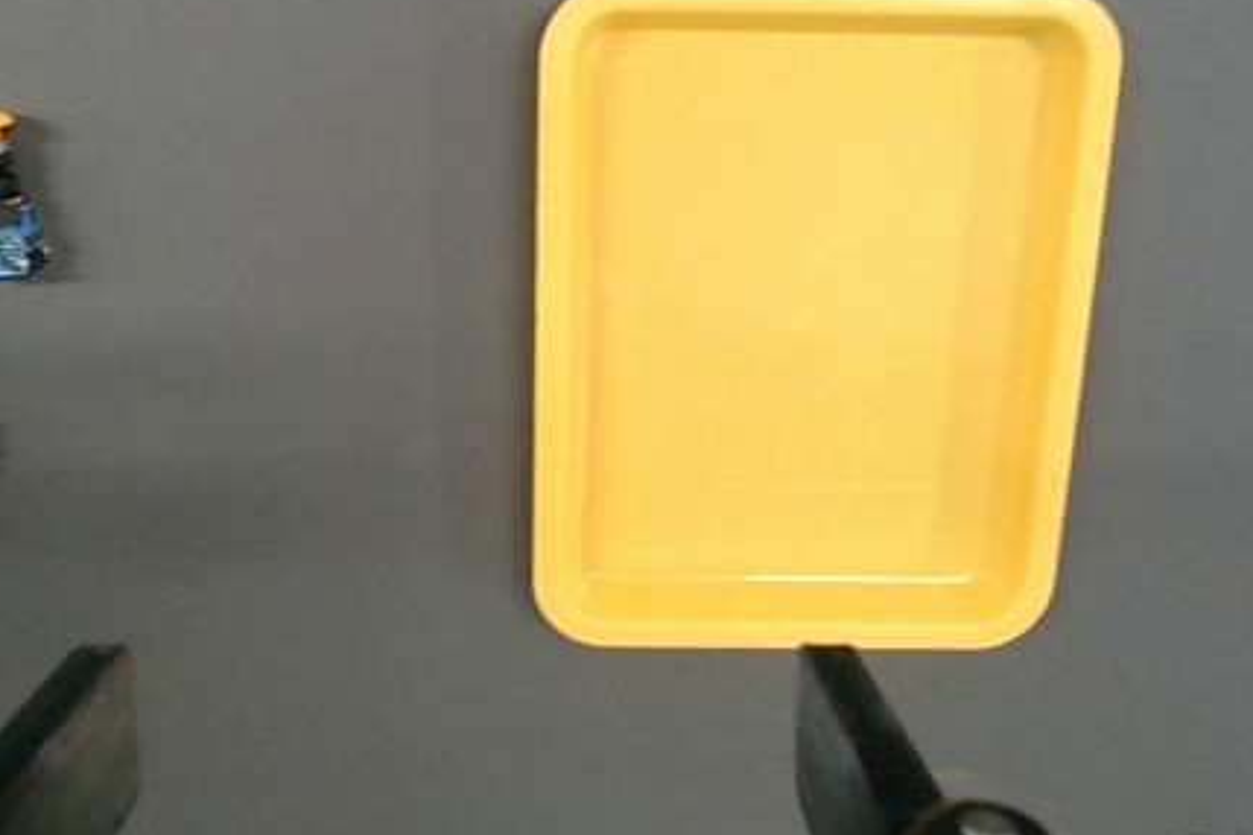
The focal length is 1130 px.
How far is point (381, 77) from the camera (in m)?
0.55
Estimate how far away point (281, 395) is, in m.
0.58
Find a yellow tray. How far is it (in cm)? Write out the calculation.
Position in the image: (822, 313)
Edge pixels: (533, 310), (1090, 320)
Size in pixels = sqrt((1090 - 533)^2 + (320 - 310)^2) = 557 px
Physical size: about 26.8 cm
Depth = focal length * physical size / size in pixels = 1130 * 26.8 / 557 = 54.4 cm
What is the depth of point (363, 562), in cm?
60.4
